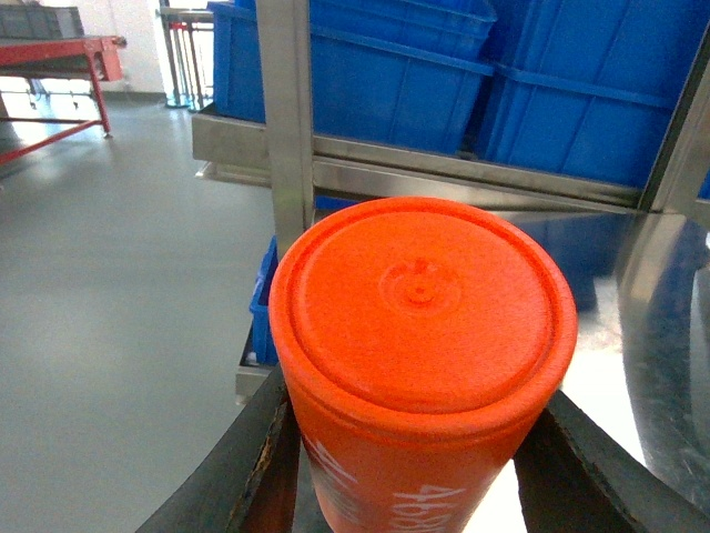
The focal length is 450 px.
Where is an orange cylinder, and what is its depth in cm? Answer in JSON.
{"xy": [423, 317], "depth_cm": 6.8}
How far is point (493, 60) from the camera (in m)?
0.783
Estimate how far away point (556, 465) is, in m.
0.074
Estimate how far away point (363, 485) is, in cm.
7.5
